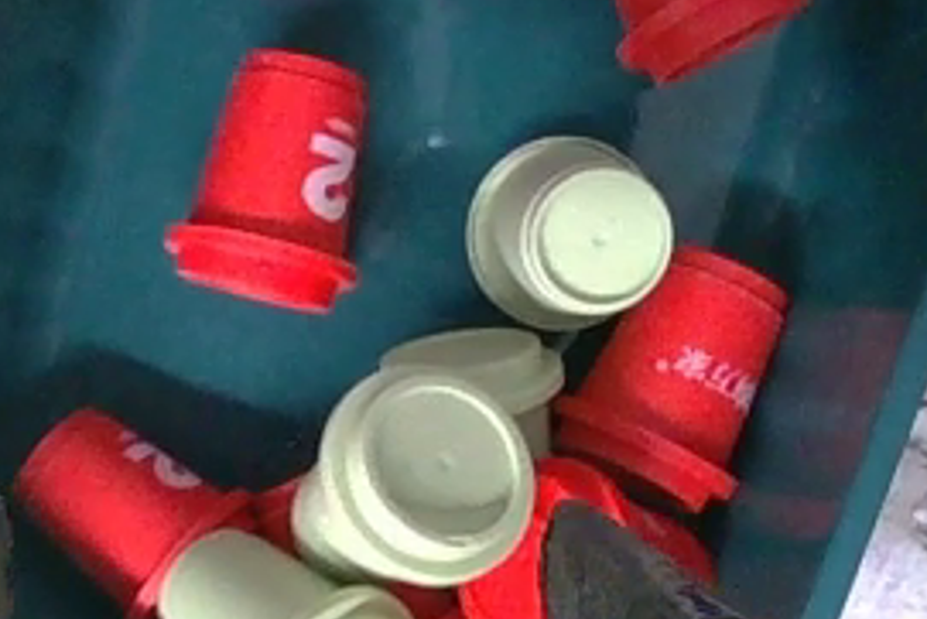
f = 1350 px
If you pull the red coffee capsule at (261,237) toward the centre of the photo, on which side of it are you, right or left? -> Right.
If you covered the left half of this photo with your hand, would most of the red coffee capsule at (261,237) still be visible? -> No.
